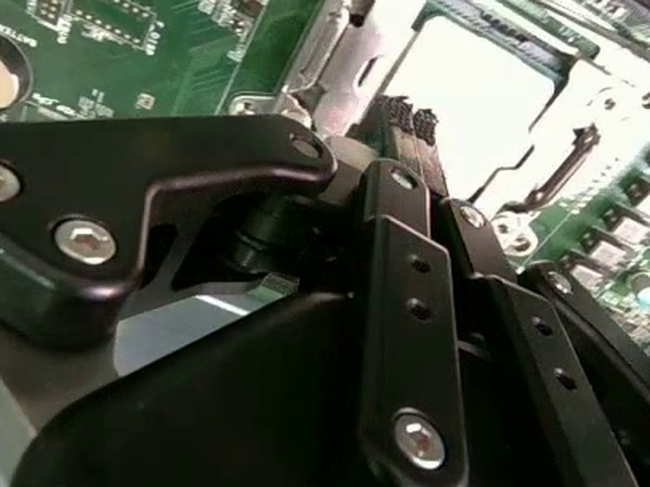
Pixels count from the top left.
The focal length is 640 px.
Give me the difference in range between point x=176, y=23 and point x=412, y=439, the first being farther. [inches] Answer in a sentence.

The additional distance from the camera to point x=176, y=23, beyond point x=412, y=439, is 3.8 in.

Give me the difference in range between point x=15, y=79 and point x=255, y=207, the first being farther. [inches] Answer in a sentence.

The additional distance from the camera to point x=15, y=79, beyond point x=255, y=207, is 2.3 in.

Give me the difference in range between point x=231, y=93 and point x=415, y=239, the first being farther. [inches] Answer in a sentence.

The additional distance from the camera to point x=231, y=93, beyond point x=415, y=239, is 2.8 in.

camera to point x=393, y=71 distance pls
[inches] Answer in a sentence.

Along the camera's viewing axis, point x=393, y=71 is 6.4 in out.

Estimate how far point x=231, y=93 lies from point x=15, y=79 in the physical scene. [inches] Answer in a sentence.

The direct distance between point x=15, y=79 and point x=231, y=93 works out to 2.2 in.

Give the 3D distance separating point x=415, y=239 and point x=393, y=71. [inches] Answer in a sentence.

Taking depth into account, point x=415, y=239 and point x=393, y=71 are 2.8 in apart.

